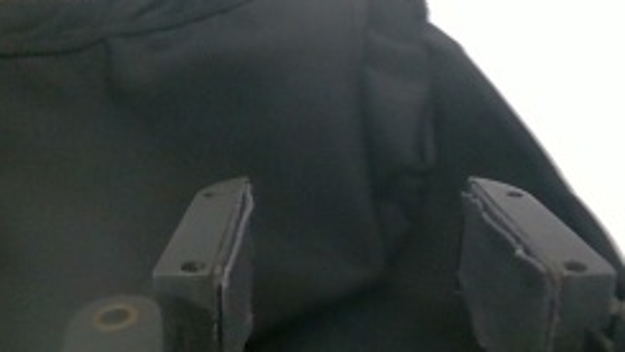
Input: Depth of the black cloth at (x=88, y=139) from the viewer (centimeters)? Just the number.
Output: 19.4
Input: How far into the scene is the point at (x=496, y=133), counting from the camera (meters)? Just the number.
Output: 0.174
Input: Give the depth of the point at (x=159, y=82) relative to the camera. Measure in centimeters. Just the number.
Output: 19.8
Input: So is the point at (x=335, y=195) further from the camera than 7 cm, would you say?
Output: Yes
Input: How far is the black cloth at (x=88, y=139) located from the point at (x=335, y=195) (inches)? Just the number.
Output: 3.6
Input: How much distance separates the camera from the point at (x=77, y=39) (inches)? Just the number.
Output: 8.3
